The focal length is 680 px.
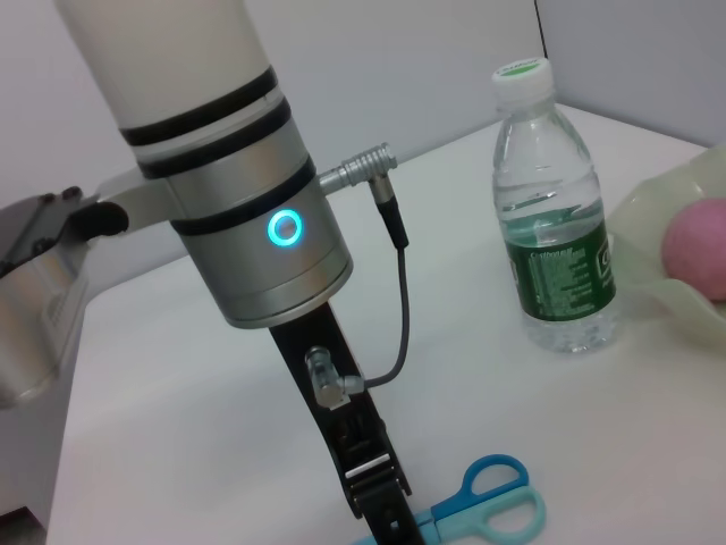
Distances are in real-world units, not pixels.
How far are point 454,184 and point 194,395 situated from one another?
35.0 centimetres

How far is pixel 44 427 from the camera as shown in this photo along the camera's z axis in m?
0.824

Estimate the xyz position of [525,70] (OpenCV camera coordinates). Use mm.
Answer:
(82, -107, 364)

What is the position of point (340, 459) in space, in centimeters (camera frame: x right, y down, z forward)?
(-1.3, 8.1, 30.2)

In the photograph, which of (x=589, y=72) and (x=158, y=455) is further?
(x=589, y=72)

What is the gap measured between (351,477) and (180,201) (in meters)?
0.138

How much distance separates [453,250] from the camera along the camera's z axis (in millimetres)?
602

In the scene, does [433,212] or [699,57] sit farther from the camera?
[433,212]

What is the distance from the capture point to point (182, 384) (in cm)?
55.3

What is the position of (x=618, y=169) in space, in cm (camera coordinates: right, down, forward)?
(22.8, -9.6, 63.4)

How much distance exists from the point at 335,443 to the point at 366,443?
0.046 feet

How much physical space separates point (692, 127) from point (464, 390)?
0.367 meters

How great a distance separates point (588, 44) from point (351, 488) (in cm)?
60.2

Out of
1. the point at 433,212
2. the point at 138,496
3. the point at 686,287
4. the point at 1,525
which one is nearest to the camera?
the point at 686,287

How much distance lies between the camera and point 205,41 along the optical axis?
0.224 meters

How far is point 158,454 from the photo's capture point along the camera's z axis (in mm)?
483

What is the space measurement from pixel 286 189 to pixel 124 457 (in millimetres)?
324

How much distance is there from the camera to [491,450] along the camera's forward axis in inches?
15.28

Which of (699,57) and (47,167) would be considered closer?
(699,57)

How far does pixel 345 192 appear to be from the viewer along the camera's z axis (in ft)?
2.641

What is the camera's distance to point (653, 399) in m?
0.383

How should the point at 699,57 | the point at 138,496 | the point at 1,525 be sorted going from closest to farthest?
the point at 138,496, the point at 699,57, the point at 1,525

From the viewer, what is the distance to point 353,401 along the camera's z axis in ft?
0.962
